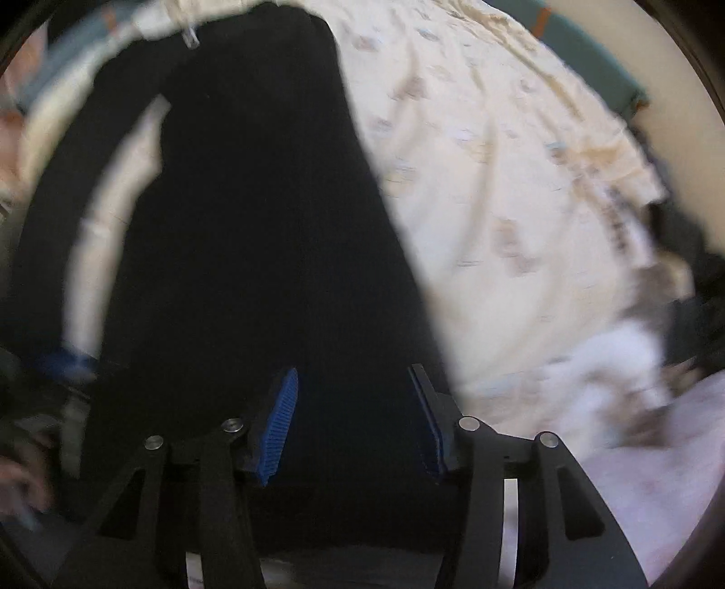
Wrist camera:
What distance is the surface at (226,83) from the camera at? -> around 11.2 inches
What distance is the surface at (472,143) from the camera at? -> around 12.2 inches
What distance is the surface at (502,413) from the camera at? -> around 8.4 inches
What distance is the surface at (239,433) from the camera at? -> around 2.9 inches
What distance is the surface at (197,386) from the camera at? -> around 8.5 inches
